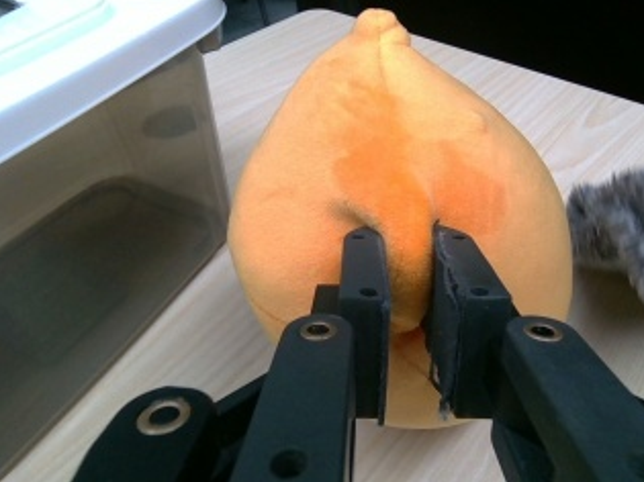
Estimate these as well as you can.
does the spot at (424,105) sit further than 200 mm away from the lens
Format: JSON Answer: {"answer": false}
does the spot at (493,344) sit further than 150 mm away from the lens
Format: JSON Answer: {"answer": false}
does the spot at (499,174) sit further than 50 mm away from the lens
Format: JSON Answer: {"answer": true}
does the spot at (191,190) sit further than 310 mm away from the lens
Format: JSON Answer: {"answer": false}
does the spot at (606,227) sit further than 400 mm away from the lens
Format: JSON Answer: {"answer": false}
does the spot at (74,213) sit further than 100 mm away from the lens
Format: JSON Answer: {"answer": true}
